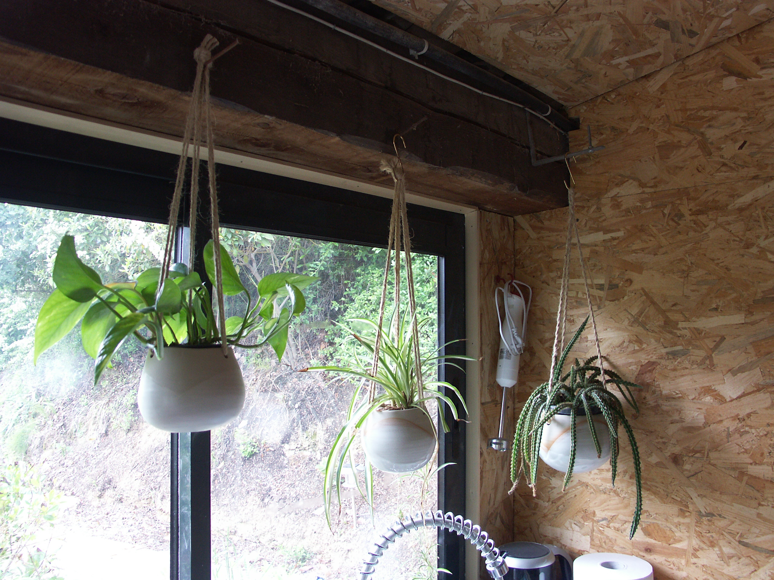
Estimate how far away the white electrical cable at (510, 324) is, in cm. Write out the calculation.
Opposite edges: (521, 281), (511, 354)
Actual size ≈ 17.6 cm
Size in pixels = √((521 − 511)² + (354 − 281)²) = 74 px
Focal length ≈ 630 px
Depth = focal length × actual size ÷ size in pixels = 630 × 17.6 ÷ 74 = 149.8 cm
